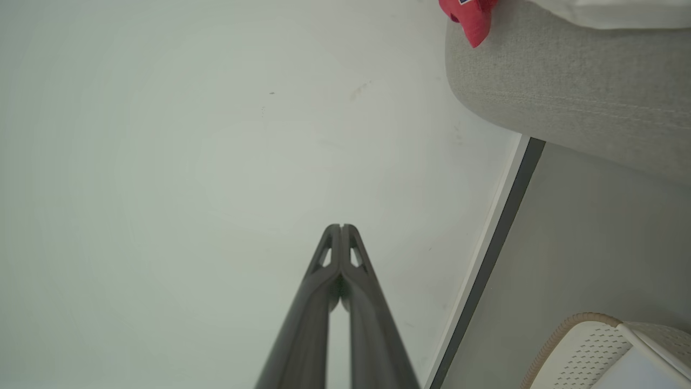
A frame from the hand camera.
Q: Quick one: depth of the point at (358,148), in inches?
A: about 21.9 inches
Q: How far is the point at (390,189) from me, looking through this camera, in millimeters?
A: about 599 millimeters
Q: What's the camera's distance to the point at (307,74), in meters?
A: about 0.490 meters
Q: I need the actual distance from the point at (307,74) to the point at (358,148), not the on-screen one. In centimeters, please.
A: about 17.2 centimeters
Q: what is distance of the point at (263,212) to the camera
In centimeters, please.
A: about 60.8 centimeters
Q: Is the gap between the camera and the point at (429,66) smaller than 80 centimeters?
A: yes
